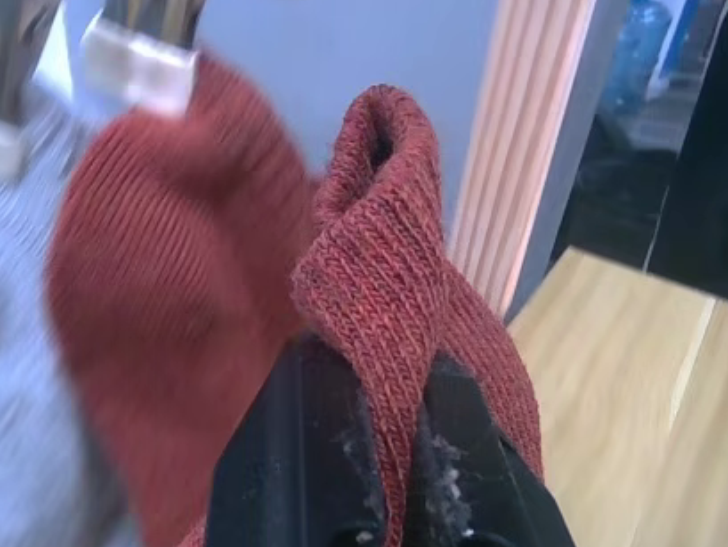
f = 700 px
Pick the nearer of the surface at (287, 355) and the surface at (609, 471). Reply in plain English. The surface at (287, 355), it seems.
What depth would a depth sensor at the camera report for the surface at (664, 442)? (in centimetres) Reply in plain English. Roughly 37.8cm.
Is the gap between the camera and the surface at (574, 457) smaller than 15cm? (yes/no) No.
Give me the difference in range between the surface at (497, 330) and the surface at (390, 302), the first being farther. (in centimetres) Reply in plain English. Around 3.4cm, I think.
